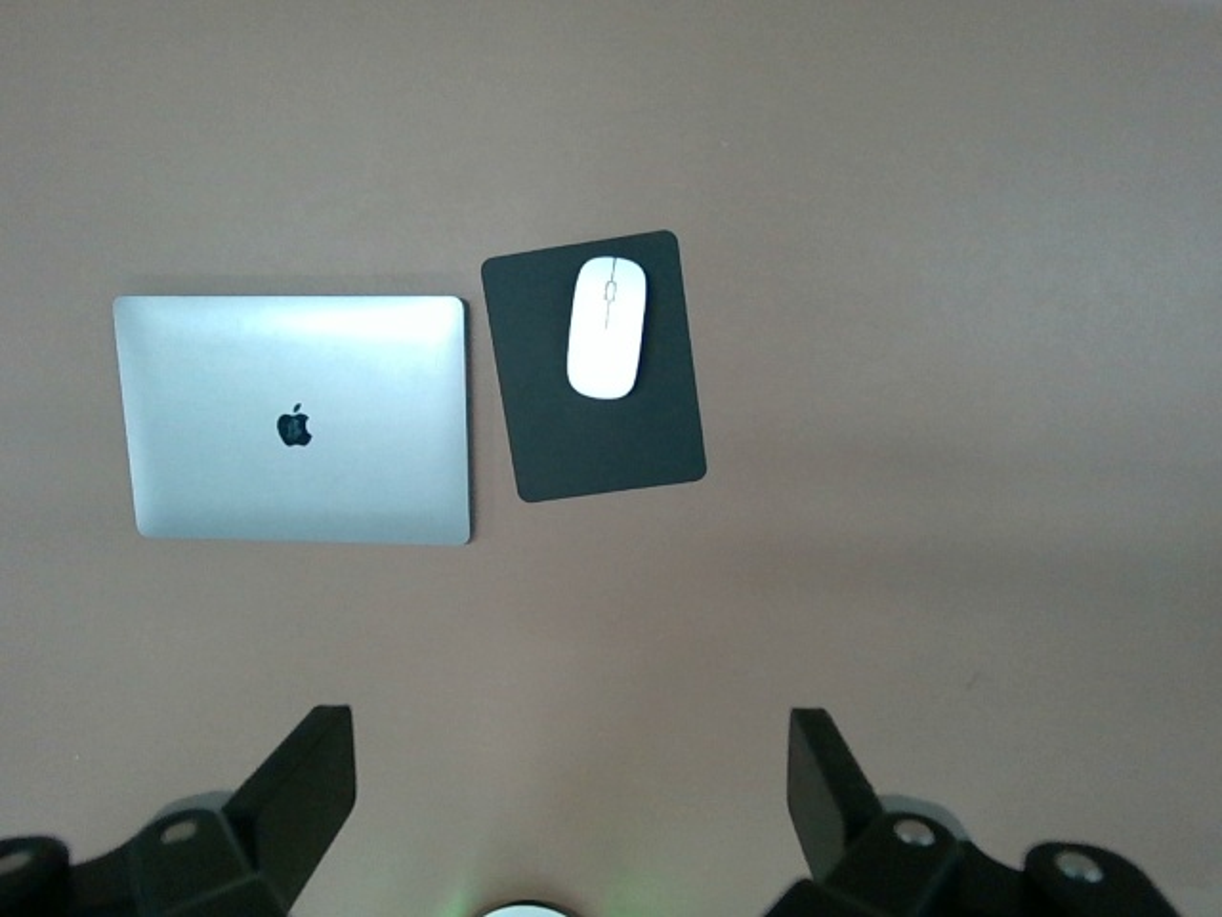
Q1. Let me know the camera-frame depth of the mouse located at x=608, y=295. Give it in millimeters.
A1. ~591 millimetres

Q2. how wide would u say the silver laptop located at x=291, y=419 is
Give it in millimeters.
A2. ~210 millimetres

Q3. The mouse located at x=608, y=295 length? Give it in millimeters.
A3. ~114 millimetres

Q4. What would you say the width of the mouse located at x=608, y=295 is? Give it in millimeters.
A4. ~57 millimetres

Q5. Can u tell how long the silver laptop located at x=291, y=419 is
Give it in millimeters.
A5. ~304 millimetres

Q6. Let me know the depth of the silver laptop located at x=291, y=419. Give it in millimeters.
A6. ~634 millimetres

